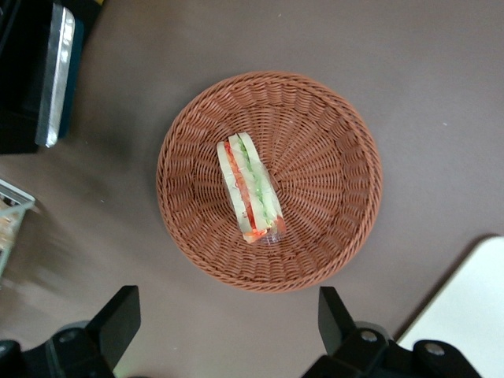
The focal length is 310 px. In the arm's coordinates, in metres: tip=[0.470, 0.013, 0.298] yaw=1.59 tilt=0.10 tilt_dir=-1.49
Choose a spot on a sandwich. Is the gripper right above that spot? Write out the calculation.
Sandwich: pixel (254, 200)
Going straight down, the gripper lands at: (258, 212)
Error right in the image ≈ -0.006 m
Error up in the image ≈ 0.011 m
Image right, in the arm's axes = (cos(yaw), sin(yaw)) = (cos(1.59), sin(1.59)) = (-0.019, 1.000)
Image up, in the arm's axes = (-sin(yaw), cos(yaw)) = (-1.000, -0.019)
Move = error right * image right + error up * image up = -0.006 * (-0.019, 1.000) + 0.011 * (-1.000, -0.019) = (-0.011, -0.006) m
Target = tip + move = (0.470, 0.013) + (-0.011, -0.006) = (0.459, 0.007) m
Distance to move = sqrt((-0.011)^2 + (-0.006)^2) = 0.013 m
Lined up (within 0.02 m)? 0.013 < 0.02, so yes
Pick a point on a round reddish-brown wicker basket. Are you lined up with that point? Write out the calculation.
Round reddish-brown wicker basket: pixel (316, 146)
Going straight down, the gripper lands at: (258, 212)
Error right in the image ≈ 0.071 m
Error up in the image ≈ 0.070 m
Image right, in the arm's axes = (cos(yaw), sin(yaw)) = (cos(1.59), sin(1.59)) = (-0.019, 1.000)
Image up, in the arm's axes = (-sin(yaw), cos(yaw)) = (-1.000, -0.019)
Move = error right * image right + error up * image up = 0.071 * (-0.019, 1.000) + 0.070 * (-1.000, -0.019) = (-0.071, 0.070) m
Target = tip + move = (0.470, 0.013) + (-0.071, 0.070) = (0.399, 0.083) m
Distance to move = sqrt((-0.071)^2 + 0.070^2) = 0.100 m
Lined up (within 0.02 m)? 0.100 >= 0.02, so no
